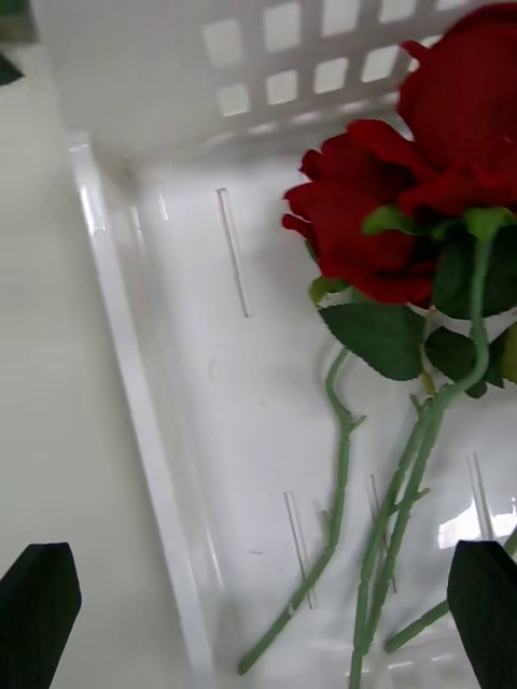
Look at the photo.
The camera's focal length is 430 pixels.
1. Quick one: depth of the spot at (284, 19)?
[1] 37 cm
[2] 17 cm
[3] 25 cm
2
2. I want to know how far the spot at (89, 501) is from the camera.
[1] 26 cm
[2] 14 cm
1
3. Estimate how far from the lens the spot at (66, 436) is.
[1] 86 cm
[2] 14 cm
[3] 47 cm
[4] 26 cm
4
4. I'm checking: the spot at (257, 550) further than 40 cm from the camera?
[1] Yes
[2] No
2
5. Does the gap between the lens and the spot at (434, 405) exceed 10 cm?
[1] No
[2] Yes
2
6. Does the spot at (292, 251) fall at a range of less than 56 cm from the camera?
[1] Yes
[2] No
1
